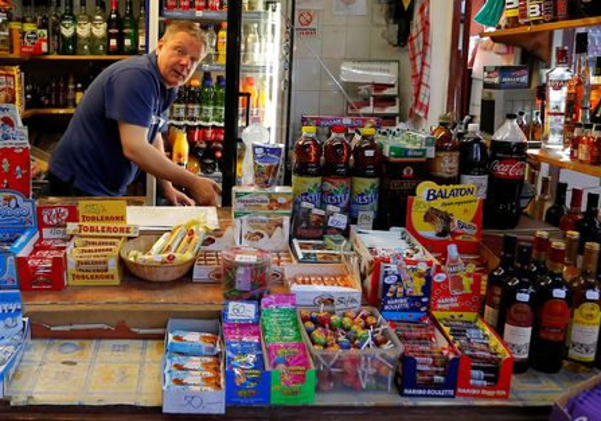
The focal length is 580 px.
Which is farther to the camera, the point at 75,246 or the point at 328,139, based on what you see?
the point at 328,139

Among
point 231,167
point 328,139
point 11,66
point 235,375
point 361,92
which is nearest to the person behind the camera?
point 235,375

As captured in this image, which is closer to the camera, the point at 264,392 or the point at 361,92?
the point at 264,392

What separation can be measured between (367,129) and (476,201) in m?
0.47

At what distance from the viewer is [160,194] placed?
4445 millimetres

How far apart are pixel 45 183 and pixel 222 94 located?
1545 millimetres

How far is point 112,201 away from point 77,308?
39 cm

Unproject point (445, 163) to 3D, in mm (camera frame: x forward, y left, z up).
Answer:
(2220, -521, 179)

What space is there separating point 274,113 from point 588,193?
2440mm

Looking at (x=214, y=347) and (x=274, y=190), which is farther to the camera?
(x=274, y=190)

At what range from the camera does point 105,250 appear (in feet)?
5.97

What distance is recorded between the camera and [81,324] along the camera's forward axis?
1.69m

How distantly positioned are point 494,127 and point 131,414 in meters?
3.63

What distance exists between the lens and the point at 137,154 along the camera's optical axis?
9.26ft

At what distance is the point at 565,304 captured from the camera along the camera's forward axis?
177 centimetres

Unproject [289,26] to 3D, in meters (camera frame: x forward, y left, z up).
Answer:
(4.11, 0.08, 1.33)

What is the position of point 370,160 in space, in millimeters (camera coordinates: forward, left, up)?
(2192, -250, 188)

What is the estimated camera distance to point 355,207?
2232mm

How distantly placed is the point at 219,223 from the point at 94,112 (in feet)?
4.17

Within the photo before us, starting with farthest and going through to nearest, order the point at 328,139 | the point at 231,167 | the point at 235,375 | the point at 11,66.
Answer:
the point at 11,66, the point at 231,167, the point at 328,139, the point at 235,375

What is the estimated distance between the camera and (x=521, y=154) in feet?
7.64

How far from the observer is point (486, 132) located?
14.6 feet

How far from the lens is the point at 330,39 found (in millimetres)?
5407
